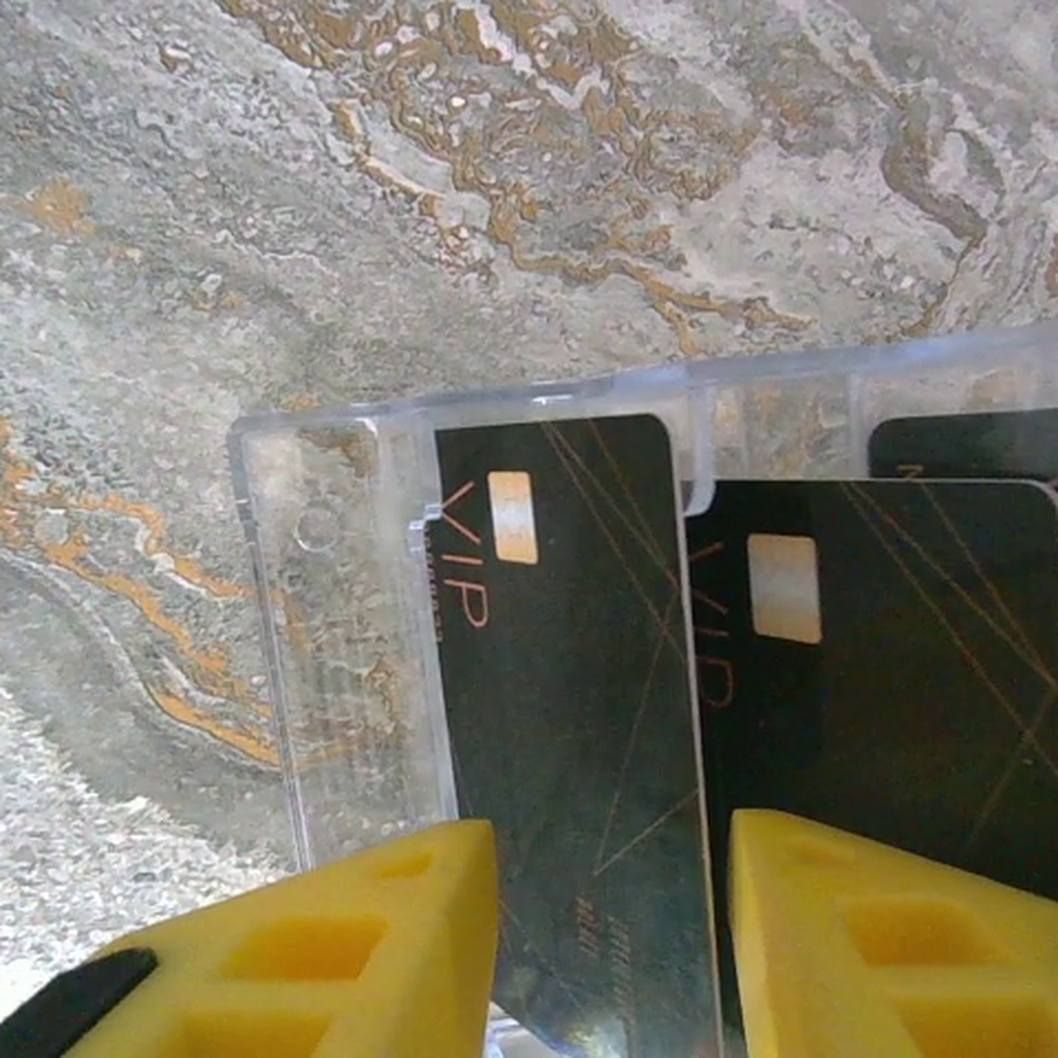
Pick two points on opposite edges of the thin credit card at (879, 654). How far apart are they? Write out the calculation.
Real span ≈ 3.5 cm
Endpoints: (879, 483), (879, 838)
Span in the image = 838 - 483 = 355 px
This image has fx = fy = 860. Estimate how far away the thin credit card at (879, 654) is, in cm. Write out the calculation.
Depth = focal length × real span / span in the image = 860 × 3.5 / 355 = 8.5 cm
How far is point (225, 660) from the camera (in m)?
0.14
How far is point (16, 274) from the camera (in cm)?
13.1
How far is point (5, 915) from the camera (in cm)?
14.2
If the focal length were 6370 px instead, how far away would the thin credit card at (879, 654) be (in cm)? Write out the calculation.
Depth = focal length × real span / span in the image = 6370 × 3.5 / 355 = 62.8 cm
